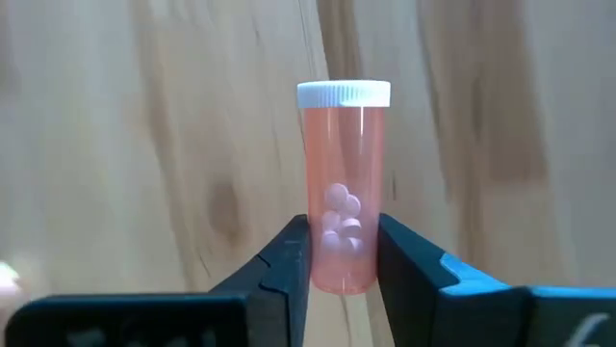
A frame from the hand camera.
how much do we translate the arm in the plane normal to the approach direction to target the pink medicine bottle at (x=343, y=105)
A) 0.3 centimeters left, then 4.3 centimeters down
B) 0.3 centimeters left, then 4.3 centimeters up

B) 0.3 centimeters left, then 4.3 centimeters up

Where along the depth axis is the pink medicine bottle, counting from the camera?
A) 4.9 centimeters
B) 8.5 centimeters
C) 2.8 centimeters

B) 8.5 centimeters

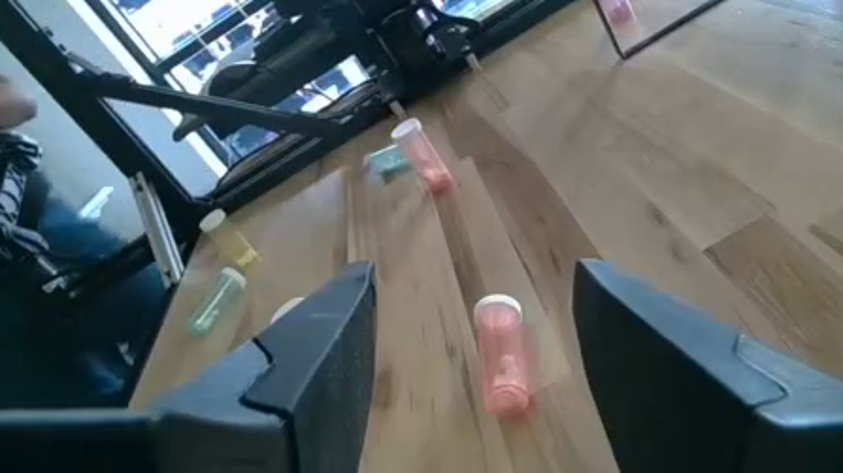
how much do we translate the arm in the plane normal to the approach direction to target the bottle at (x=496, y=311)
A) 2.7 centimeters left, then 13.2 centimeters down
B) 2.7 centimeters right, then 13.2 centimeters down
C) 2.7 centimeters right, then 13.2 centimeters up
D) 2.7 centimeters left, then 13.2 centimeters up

B) 2.7 centimeters right, then 13.2 centimeters down

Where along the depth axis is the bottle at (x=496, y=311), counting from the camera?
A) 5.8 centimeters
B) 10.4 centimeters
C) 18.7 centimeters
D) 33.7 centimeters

D) 33.7 centimeters

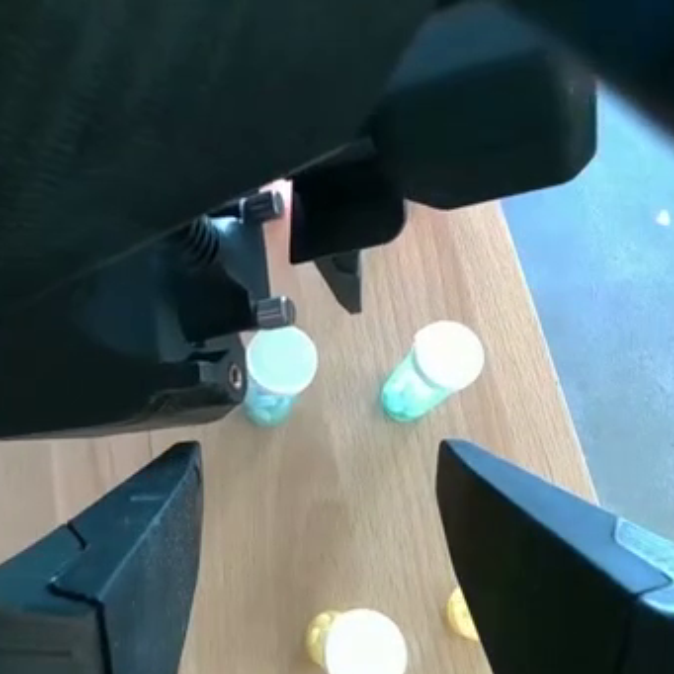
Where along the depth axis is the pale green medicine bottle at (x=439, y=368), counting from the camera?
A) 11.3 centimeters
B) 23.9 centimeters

B) 23.9 centimeters

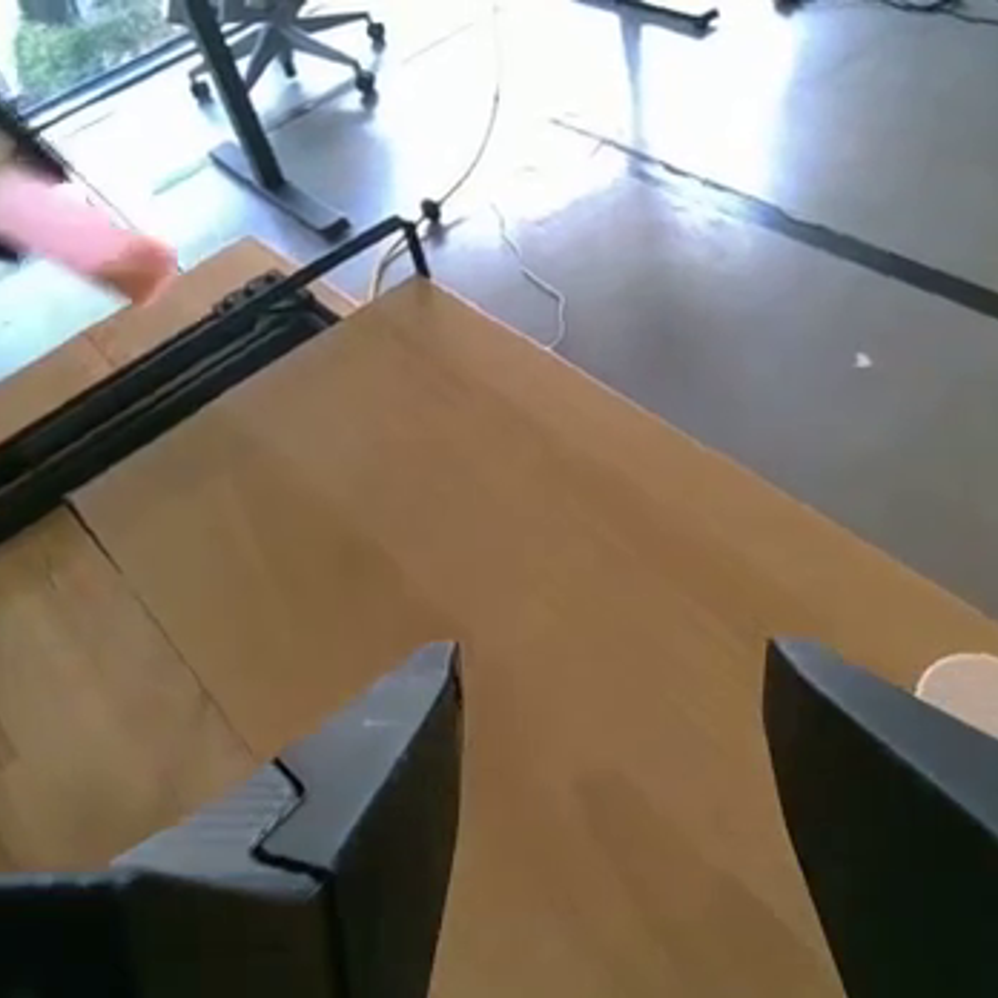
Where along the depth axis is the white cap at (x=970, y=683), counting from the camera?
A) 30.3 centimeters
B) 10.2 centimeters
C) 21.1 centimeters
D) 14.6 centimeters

C) 21.1 centimeters

